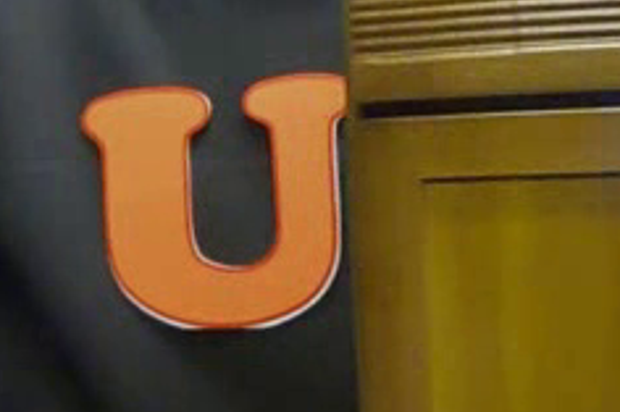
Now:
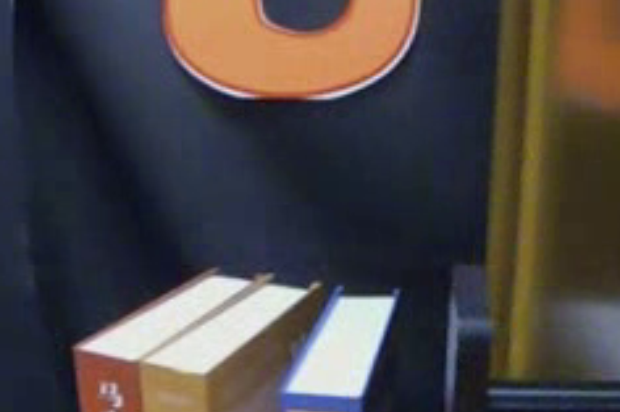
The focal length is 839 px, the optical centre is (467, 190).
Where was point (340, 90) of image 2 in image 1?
[275, 319]
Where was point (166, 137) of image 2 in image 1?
[123, 367]
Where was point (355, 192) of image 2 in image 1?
out of view
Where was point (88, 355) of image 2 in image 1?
out of view
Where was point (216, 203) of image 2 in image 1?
out of view
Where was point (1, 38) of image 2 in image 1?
out of view
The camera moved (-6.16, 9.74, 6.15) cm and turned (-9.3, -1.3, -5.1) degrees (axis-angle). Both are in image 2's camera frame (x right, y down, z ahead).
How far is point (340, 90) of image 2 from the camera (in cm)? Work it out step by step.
Same point in image 1: (275, 319)
Lens distortion: too large to triangulate
Estimated depth ≈ 81.9 cm
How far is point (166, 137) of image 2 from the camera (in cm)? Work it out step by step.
Same point in image 1: (123, 367)
Lens distortion: too large to triangulate
Estimated depth ≈ 82.2 cm
